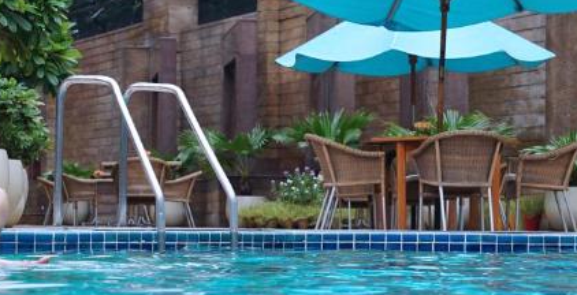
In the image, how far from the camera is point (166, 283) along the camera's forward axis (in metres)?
5.26

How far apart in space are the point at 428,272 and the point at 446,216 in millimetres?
5378

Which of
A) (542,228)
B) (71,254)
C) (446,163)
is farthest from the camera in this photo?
(542,228)

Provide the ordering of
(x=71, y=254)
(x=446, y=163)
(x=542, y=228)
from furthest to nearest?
(x=542, y=228) > (x=446, y=163) > (x=71, y=254)

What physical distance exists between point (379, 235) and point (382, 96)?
10.8m

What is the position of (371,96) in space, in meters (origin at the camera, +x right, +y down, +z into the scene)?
(1.12, -0.70, 19.82)

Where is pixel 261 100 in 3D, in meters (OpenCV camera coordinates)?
(-0.40, -0.70, 21.52)

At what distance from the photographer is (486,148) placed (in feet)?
33.6

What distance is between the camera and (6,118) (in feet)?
35.0

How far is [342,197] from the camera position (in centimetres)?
1141

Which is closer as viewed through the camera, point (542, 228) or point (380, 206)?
point (380, 206)

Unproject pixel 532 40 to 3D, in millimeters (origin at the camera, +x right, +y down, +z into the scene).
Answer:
(2799, -1233, 16761)

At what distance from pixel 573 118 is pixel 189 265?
8968 millimetres

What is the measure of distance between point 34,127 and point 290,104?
10.6m

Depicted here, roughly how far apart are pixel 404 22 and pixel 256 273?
6.16m

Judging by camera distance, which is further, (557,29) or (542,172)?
(557,29)

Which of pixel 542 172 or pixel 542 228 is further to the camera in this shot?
pixel 542 228

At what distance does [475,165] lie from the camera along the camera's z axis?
1027cm

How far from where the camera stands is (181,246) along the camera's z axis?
28.2 feet

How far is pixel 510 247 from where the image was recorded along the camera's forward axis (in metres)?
8.96

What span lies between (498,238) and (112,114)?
1732cm

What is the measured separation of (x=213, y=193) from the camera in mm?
20013

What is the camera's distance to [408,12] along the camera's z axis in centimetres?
1180
